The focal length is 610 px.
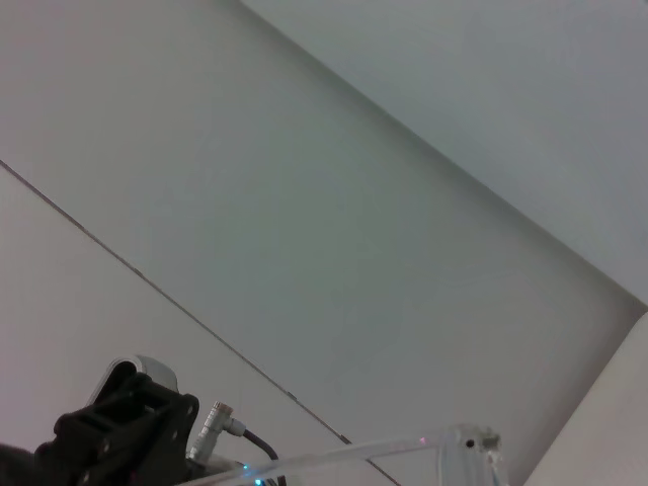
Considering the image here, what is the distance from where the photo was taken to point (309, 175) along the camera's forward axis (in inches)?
30.94

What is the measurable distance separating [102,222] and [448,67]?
457 mm

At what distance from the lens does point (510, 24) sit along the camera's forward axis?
0.519 metres

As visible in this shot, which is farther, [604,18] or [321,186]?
[321,186]

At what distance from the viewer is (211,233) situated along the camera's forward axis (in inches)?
30.48

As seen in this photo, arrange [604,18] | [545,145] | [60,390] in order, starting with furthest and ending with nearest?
1. [60,390]
2. [545,145]
3. [604,18]

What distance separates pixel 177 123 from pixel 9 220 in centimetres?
23.9

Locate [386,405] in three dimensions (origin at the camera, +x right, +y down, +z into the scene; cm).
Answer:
(6.8, 19.8, 75.7)

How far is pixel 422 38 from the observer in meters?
0.607

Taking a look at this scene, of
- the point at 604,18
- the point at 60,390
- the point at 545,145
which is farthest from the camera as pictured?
the point at 60,390

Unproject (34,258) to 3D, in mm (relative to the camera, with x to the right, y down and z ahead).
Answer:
(-366, 17, 765)

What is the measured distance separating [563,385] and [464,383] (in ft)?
0.405

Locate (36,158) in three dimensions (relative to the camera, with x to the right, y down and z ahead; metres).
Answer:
(-0.370, -0.109, 0.779)

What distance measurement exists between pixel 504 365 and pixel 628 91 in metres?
0.385

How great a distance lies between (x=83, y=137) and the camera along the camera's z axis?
0.784m

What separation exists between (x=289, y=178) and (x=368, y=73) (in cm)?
16.3

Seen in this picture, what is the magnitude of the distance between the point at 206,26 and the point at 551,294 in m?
0.561

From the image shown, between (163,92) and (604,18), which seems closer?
(604,18)

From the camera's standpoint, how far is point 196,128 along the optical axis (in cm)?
78.9

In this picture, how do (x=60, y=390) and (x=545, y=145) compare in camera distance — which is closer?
(x=545, y=145)

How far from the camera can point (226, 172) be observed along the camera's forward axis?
0.784 m

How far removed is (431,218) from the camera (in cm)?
78.4

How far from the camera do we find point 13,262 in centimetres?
76.4
